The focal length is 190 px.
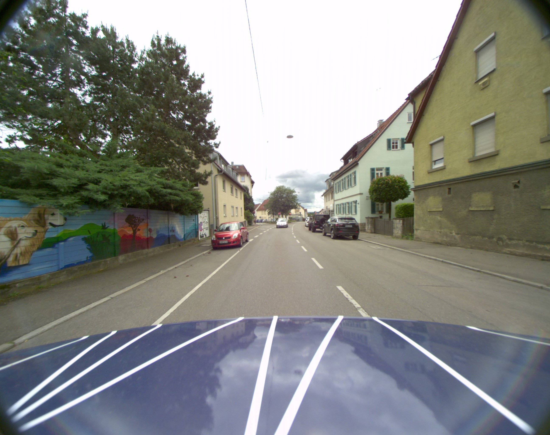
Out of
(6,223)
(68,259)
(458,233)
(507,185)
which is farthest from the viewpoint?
(458,233)

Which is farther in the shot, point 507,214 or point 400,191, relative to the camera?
point 400,191

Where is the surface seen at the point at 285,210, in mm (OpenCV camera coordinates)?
(2837, -2668, 55439)

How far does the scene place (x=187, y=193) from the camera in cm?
947

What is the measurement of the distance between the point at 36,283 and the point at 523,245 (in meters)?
14.1

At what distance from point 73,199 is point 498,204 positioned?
45.3 ft

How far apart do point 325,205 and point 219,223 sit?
26.8 m

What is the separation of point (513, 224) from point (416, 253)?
3014mm

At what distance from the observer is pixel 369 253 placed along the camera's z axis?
28.6 ft

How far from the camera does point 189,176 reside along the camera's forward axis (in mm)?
10925

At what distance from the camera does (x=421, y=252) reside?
8.74 metres

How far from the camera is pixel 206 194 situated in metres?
19.5

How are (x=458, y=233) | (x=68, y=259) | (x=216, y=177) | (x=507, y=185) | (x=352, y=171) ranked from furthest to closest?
(x=352, y=171), (x=216, y=177), (x=458, y=233), (x=507, y=185), (x=68, y=259)

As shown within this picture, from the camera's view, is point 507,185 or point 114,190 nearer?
point 114,190

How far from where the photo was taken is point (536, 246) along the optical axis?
6083mm

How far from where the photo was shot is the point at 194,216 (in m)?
13.4

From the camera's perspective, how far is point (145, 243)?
8.57 metres

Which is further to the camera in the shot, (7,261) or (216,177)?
(216,177)

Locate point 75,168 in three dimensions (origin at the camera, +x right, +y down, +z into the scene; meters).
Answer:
(-6.14, -1.56, 5.90)

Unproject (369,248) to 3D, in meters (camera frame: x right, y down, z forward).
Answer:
(4.98, 1.52, 10.32)

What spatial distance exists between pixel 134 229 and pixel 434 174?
14335mm

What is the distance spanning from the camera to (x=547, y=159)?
5795mm

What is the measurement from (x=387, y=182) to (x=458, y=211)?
7622 mm
